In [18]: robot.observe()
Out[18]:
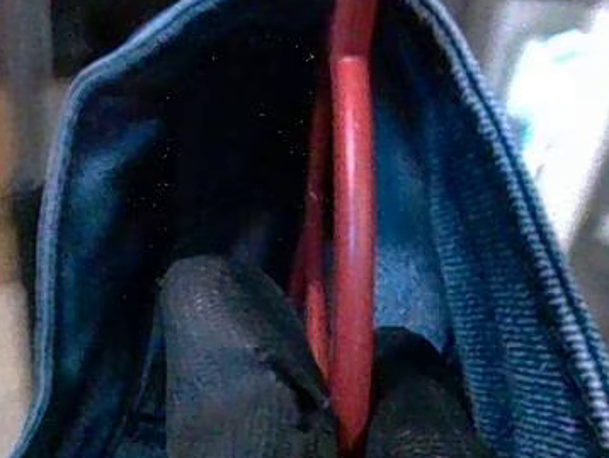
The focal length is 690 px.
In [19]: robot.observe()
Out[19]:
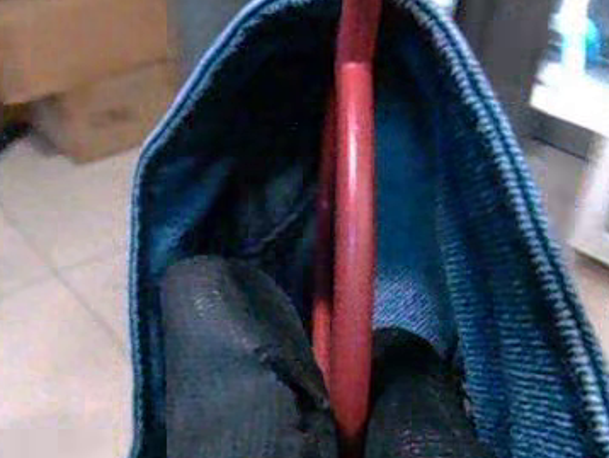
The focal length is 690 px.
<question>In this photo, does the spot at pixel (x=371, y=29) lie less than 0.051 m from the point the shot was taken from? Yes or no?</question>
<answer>No</answer>
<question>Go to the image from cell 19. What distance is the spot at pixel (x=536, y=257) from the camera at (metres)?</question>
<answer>0.091</answer>
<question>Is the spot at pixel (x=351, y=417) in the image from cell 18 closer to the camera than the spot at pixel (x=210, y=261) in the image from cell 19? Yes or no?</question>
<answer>Yes</answer>
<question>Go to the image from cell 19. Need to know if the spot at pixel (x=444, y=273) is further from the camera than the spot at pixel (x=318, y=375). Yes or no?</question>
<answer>Yes</answer>
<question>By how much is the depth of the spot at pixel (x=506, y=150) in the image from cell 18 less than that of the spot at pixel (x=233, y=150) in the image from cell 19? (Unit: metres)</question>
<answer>0.046</answer>
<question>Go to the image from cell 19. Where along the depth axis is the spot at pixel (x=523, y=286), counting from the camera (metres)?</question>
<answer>0.092</answer>
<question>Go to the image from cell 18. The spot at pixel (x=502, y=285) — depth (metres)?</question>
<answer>0.088</answer>
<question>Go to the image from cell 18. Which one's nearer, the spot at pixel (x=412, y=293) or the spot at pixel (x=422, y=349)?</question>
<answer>spot at pixel (x=422, y=349)</answer>
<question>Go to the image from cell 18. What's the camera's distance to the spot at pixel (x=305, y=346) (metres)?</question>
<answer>0.076</answer>
